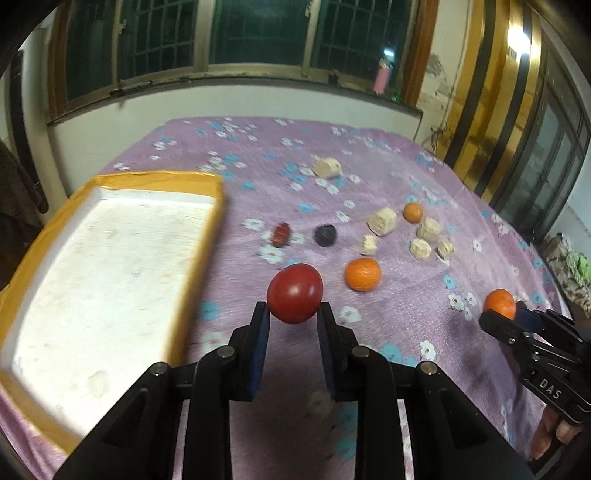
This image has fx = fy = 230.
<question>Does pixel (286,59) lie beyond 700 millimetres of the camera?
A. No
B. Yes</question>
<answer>B. Yes</answer>
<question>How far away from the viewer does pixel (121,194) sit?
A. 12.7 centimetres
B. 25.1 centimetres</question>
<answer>B. 25.1 centimetres</answer>
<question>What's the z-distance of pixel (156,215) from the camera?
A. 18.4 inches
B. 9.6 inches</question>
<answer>B. 9.6 inches</answer>
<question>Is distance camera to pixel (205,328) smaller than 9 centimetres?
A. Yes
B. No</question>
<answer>B. No</answer>
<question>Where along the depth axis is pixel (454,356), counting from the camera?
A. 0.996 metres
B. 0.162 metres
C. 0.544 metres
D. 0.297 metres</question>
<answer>B. 0.162 metres</answer>
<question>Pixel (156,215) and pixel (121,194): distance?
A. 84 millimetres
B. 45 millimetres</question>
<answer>A. 84 millimetres</answer>
